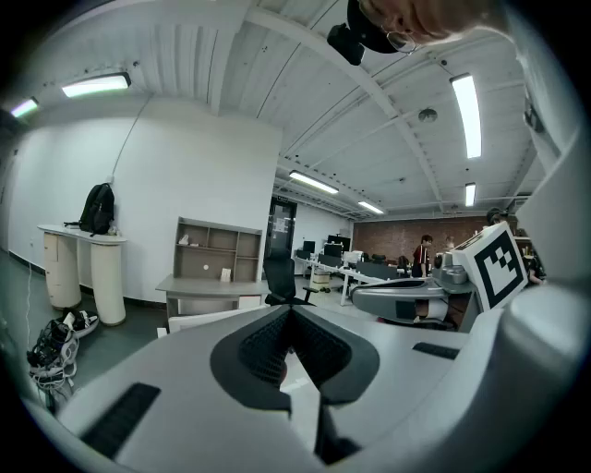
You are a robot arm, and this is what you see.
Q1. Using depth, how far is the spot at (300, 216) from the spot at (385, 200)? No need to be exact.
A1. about 10 ft

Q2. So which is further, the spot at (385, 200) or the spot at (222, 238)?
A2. the spot at (385, 200)

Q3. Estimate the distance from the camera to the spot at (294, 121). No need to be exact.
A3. about 5 ft

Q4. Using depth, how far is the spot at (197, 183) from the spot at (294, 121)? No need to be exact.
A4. about 5 ft

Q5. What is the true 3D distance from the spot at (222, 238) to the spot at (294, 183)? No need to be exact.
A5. about 9 ft

